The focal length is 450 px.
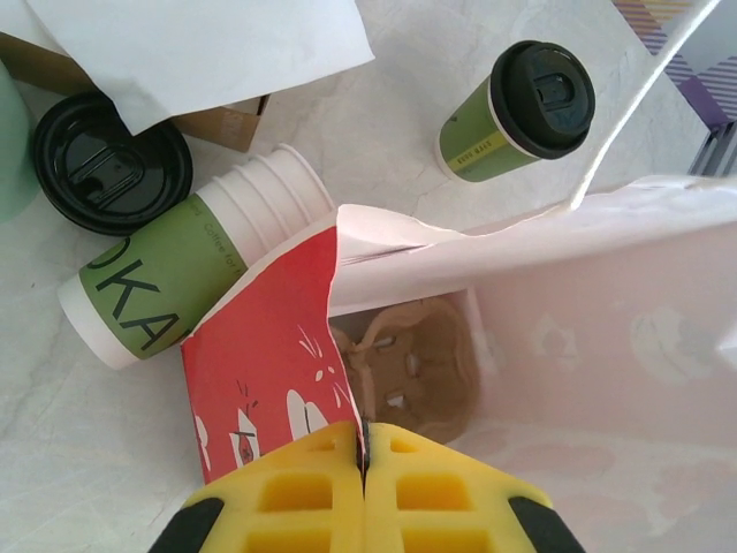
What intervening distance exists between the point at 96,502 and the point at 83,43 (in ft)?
0.922

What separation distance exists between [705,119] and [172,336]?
0.779m

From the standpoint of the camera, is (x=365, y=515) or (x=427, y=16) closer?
(x=365, y=515)

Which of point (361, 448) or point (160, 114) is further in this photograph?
point (160, 114)

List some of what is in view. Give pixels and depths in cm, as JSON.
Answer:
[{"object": "brown cardboard cup carrier", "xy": [403, 369], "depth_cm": 34.8}, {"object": "loose black lid", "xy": [111, 161], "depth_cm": 29.4}]

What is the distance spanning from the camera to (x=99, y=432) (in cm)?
28.9

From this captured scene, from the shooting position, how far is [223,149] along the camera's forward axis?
0.345 metres

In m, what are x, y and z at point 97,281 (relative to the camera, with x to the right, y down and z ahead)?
(-0.143, 0.002, 0.242)

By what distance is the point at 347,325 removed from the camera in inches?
13.31

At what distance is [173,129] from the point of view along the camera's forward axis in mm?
301

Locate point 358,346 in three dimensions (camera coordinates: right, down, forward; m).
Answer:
(-0.002, 0.049, 0.328)

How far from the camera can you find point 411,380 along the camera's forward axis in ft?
1.145

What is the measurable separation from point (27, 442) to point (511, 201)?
17.01 inches

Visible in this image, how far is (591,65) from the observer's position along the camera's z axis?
525 millimetres

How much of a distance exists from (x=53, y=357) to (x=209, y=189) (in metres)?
0.149

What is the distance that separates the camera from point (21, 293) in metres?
0.283

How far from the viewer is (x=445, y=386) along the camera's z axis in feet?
1.143
